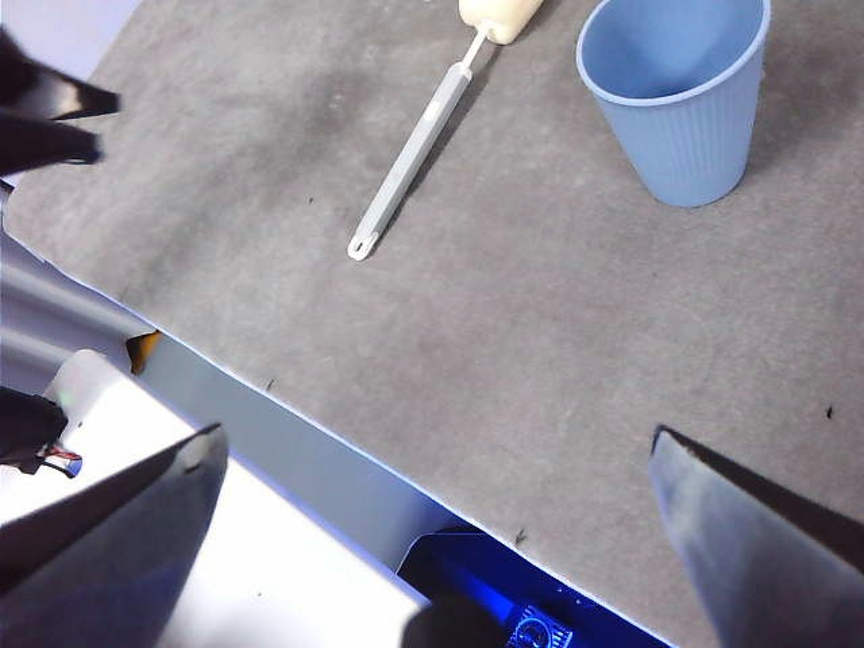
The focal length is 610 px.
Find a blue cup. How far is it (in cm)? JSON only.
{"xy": [670, 68], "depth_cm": 33.2}
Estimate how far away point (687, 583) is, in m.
0.284
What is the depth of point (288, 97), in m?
0.575
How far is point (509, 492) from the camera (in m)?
0.340
